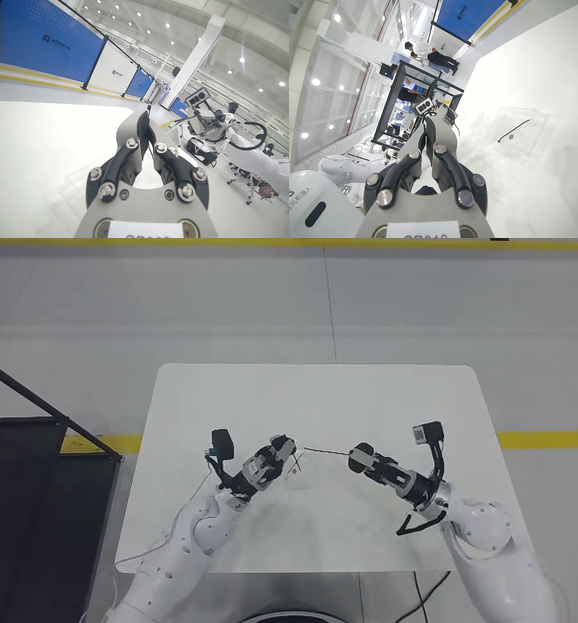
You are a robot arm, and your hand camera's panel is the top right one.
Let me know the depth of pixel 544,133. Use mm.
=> 218
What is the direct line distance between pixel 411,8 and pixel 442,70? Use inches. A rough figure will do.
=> 158
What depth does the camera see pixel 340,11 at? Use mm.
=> 3108
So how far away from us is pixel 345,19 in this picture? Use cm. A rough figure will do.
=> 347
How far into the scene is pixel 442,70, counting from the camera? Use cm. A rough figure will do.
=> 452
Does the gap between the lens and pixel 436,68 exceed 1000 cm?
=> No.
